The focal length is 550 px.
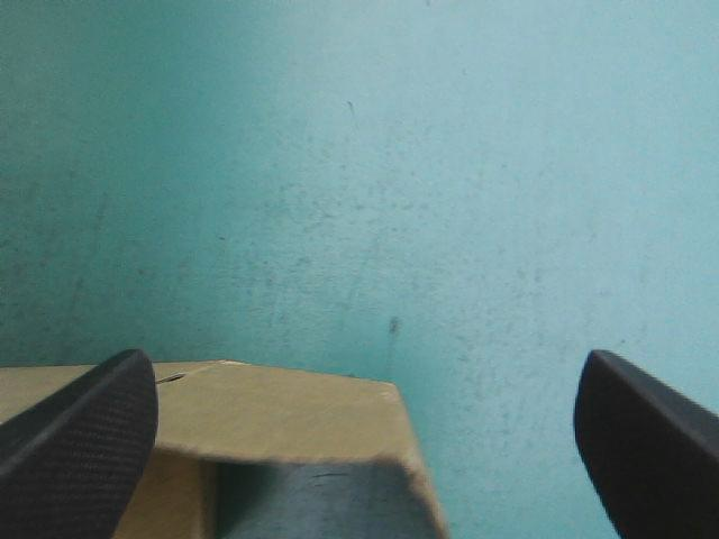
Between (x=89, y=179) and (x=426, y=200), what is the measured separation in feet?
0.703

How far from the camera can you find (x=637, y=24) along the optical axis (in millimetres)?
372

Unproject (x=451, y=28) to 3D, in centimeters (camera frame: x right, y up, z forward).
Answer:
(6.2, 14.4, 37.4)

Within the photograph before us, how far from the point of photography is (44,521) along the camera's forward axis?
8.3cm

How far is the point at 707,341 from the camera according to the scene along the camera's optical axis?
32.7 centimetres

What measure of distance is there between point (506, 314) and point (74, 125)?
0.982ft

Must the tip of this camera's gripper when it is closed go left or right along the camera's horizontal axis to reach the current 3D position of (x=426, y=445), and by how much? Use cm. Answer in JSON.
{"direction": "right", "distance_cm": 3.7}

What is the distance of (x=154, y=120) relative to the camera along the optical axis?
0.364 metres

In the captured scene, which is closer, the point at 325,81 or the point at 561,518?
the point at 561,518

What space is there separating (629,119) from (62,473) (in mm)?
365

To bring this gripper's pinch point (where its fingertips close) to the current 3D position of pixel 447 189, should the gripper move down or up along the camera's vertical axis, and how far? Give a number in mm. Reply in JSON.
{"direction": "up", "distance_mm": 66}

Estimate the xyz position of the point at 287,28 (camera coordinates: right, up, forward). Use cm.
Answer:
(-4.8, 14.5, 37.7)

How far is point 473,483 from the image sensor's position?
31.2cm

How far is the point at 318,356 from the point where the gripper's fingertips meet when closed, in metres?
0.211

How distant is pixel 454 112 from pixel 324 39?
0.101 metres

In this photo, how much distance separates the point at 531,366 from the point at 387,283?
97mm

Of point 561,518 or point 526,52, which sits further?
point 526,52

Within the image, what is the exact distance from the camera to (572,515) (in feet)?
1.013

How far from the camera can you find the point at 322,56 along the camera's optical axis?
372mm

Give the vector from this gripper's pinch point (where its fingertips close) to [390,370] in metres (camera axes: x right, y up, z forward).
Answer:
(0.017, -0.042, 0.203)

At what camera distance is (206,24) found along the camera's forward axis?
38.0 cm

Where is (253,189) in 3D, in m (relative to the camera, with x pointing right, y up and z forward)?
(-0.067, 0.034, 0.352)

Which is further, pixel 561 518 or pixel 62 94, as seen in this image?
pixel 62 94

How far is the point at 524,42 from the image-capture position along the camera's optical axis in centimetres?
37.1

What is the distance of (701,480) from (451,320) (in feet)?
0.819
